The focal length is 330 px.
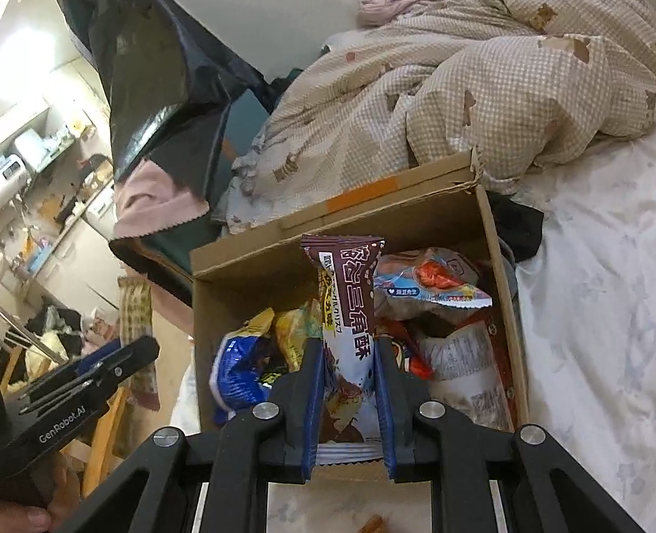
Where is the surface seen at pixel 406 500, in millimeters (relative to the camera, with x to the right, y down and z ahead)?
(63, 198, 223)

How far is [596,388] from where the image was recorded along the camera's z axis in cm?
18.2

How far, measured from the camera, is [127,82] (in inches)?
30.39

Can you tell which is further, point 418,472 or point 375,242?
point 375,242

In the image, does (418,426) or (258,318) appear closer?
(418,426)

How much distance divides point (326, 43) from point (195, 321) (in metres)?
1.324

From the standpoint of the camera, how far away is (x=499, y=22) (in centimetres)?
38.5

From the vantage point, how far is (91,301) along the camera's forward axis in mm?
2068

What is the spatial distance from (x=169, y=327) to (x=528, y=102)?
192.2 cm

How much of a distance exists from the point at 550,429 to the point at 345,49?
2.278ft

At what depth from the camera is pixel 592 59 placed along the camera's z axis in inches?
8.59

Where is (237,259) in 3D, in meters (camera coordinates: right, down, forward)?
(-0.081, -0.006, 0.288)

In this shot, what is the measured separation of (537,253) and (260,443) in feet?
1.051

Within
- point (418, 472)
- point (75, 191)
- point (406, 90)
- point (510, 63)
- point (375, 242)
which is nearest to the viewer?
point (418, 472)

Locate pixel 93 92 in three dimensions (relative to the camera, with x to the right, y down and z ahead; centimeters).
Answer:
(-231.1, -166.0, 226.2)

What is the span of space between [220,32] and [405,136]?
1438mm

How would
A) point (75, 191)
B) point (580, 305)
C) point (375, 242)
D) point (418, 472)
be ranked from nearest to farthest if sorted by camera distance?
point (418, 472) < point (375, 242) < point (580, 305) < point (75, 191)

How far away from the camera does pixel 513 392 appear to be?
19.1 centimetres

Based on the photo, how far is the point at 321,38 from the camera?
129.3 centimetres

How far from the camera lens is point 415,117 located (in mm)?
411

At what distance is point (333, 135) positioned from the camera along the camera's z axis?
56.8 centimetres

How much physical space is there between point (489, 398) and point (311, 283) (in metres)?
0.223

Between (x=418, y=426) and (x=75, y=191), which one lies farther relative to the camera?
(x=75, y=191)
